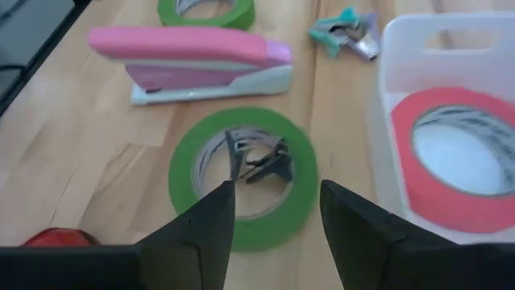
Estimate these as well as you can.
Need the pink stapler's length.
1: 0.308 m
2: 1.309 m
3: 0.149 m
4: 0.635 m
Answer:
3
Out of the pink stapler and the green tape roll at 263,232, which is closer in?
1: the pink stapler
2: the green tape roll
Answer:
2
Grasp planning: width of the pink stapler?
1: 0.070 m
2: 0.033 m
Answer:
1
